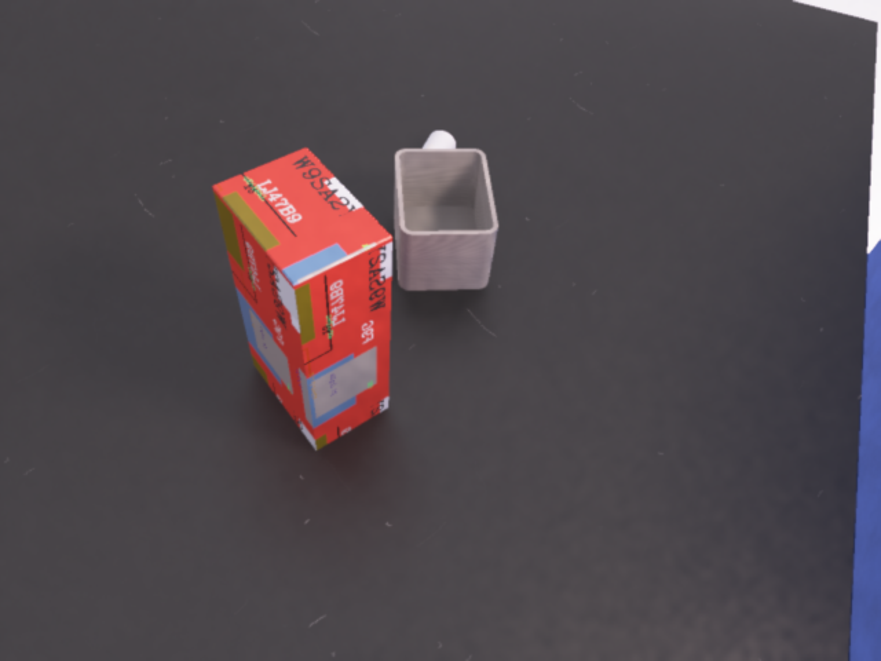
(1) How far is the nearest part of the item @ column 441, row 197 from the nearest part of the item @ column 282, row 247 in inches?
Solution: approximately 2.8 inches
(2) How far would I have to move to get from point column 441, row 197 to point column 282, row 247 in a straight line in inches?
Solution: approximately 11.2 inches
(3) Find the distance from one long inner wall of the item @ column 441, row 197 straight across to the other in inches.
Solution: approximately 2.6 inches
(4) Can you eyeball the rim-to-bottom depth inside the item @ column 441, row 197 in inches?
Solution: approximately 2.4 inches
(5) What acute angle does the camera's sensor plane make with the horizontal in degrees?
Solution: approximately 37°
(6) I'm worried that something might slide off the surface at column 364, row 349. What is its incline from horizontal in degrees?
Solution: approximately 90°
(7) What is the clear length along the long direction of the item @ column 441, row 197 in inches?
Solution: approximately 3.5 inches
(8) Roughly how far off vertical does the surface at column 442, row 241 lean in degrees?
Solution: approximately 1°
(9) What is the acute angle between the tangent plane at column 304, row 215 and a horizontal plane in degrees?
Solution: approximately 0°
